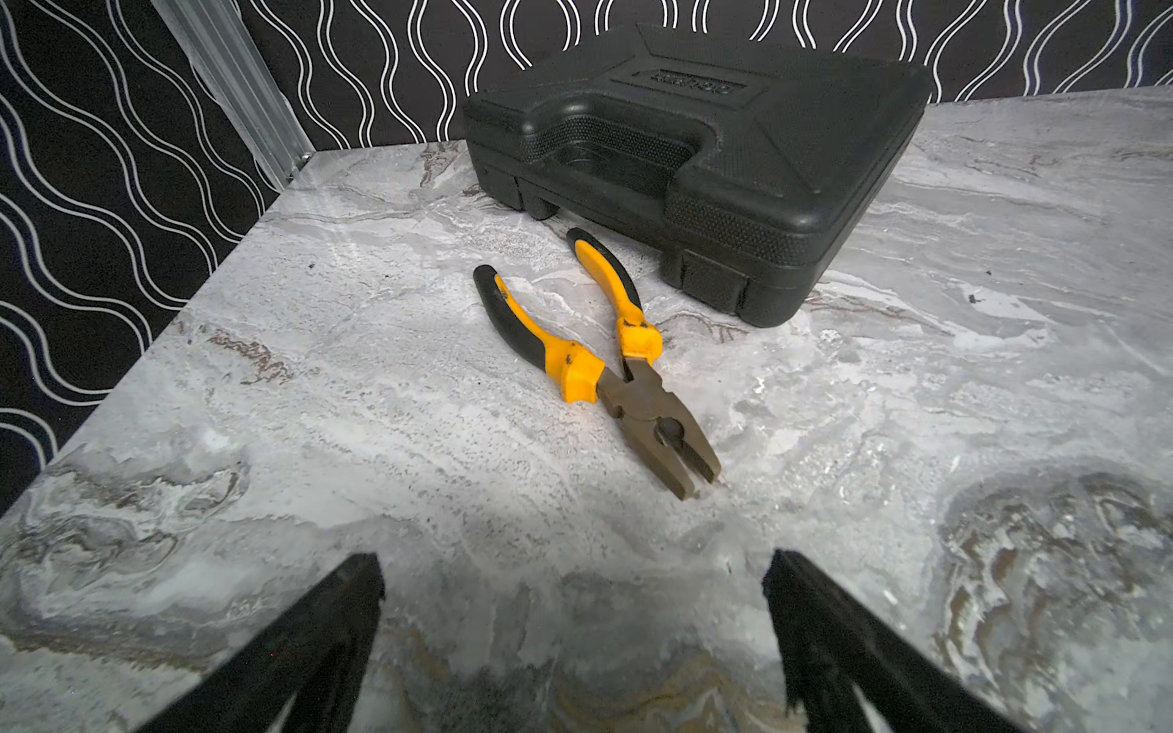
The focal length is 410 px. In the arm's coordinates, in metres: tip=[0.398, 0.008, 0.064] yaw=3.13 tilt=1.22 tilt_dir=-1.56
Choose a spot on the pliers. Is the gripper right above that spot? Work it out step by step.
Pliers: at (657, 423)
Going straight down, the gripper lands at: (589, 631)
Offset right in the image ≈ 0.029 m
Offset up in the image ≈ 0.061 m
Image right, in the arm's axes = (cos(yaw), sin(yaw)) = (cos(3.13), sin(3.13)) = (-1.000, 0.012)
Image up, in the arm's axes = (-sin(yaw), cos(yaw)) = (-0.012, -1.000)
Move = offset right × image right + offset up × image up = 0.029 × (-1.000, 0.012) + 0.061 × (-0.012, -1.000) = (-0.030, -0.061) m
Target = tip + move = (0.398, 0.008) + (-0.030, -0.061) = (0.368, -0.053) m
Distance to move = √((-0.030)² + (-0.061)²) = 0.068 m
Lined up (within 0.02 m)? 0.068 ≥ 0.02, so no
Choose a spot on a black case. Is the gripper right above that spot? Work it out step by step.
Black case: at (727, 148)
Going straight down, the gripper lands at: (589, 631)
Offset right in the image ≈ 0.074 m
Offset up in the image ≈ 0.171 m
Image right, in the arm's axes = (cos(yaw), sin(yaw)) = (cos(3.13), sin(3.13)) = (-1.000, 0.012)
Image up, in the arm's axes = (-sin(yaw), cos(yaw)) = (-0.012, -1.000)
Move = offset right × image right + offset up × image up = 0.074 × (-1.000, 0.012) + 0.171 × (-0.012, -1.000) = (-0.076, -0.170) m
Target = tip + move = (0.398, 0.008) + (-0.076, -0.170) = (0.322, -0.162) m
Distance to move = √((-0.076)² + (-0.170)²) = 0.186 m
Lined up (within 0.02 m)? 0.186 ≥ 0.02, so no
